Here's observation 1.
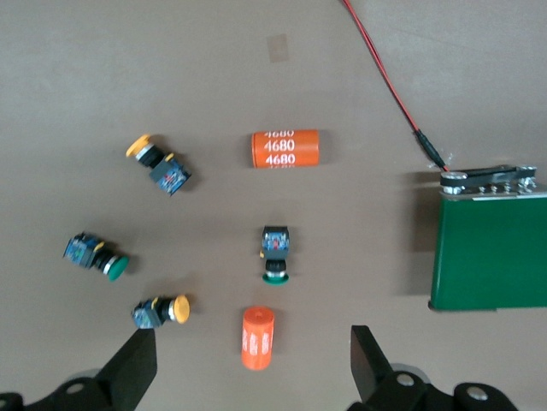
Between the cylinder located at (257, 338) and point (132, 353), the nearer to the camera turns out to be point (132, 353).
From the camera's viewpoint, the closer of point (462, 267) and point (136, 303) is point (462, 267).
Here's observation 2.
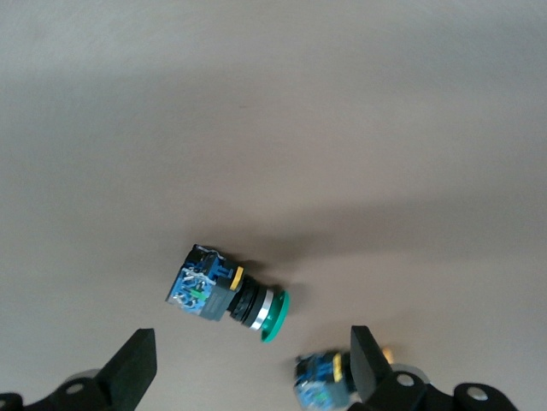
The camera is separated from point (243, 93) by 182 mm.
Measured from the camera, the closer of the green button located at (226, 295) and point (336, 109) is point (336, 109).
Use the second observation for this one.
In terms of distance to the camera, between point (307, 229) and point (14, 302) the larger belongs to point (14, 302).
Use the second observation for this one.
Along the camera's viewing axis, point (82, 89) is 185 mm out.
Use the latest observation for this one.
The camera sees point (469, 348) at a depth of 264 mm.
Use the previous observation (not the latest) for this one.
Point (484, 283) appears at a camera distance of 409 mm.
